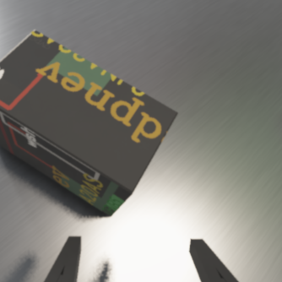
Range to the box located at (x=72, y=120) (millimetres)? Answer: The depth is 114 millimetres.
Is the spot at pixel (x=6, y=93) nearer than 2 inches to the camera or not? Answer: no
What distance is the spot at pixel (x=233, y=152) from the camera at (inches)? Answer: Its depth is about 7.7 inches.
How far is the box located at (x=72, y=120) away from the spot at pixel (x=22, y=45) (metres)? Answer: That's roughly 0.048 metres.
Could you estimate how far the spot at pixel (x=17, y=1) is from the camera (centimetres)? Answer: I'd say 20.4 centimetres.
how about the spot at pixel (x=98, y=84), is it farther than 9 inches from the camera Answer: no
